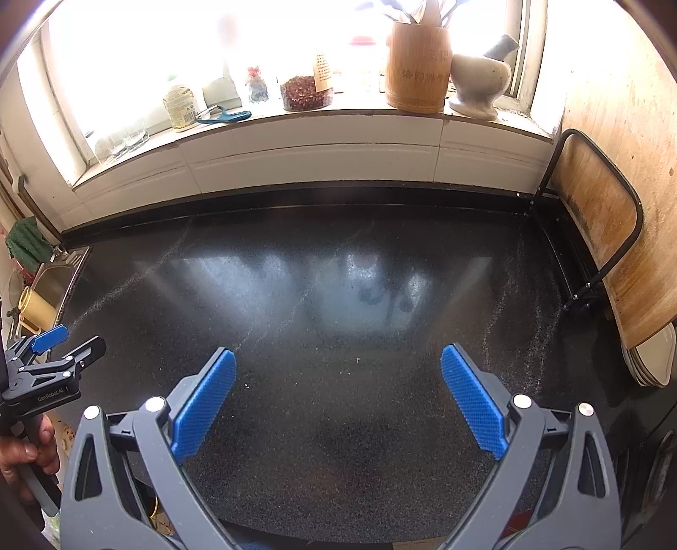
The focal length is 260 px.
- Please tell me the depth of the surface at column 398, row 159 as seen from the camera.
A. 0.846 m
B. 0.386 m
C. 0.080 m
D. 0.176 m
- B
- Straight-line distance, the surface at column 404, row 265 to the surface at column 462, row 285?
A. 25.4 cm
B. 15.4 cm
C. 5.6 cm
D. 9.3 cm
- D
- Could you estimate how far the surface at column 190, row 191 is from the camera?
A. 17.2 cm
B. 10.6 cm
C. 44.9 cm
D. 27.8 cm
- C
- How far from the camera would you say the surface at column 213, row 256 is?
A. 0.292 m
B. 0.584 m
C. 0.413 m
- C
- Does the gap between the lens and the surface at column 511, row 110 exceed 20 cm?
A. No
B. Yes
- B
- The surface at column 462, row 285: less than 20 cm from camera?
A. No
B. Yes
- A
